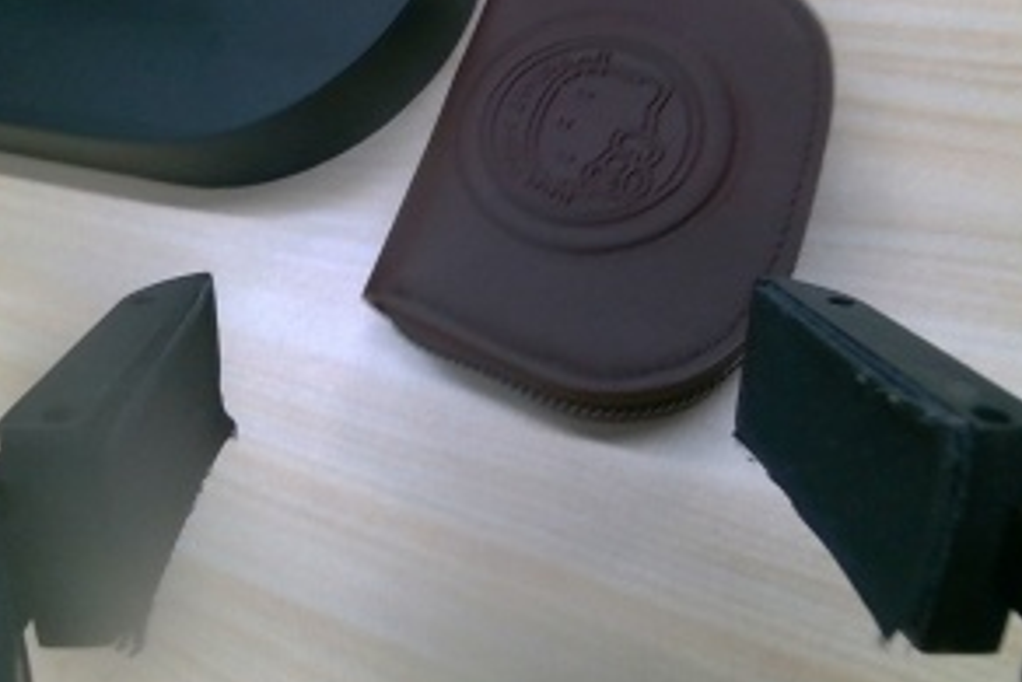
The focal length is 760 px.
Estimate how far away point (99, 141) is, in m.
0.21
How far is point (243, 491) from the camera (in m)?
0.19
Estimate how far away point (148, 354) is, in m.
0.08
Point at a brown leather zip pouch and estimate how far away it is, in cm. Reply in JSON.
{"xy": [607, 204], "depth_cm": 16.2}
